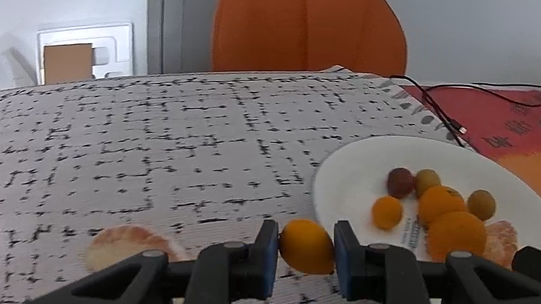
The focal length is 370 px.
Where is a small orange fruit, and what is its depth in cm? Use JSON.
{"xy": [387, 213], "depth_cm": 26.7}
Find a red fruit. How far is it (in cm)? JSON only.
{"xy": [399, 181], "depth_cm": 30.5}
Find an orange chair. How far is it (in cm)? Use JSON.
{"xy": [306, 17], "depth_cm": 81.8}
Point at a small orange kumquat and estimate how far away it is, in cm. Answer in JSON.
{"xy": [306, 247], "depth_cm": 13.1}
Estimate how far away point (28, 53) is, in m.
1.311
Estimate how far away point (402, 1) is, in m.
1.278
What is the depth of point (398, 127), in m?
0.443
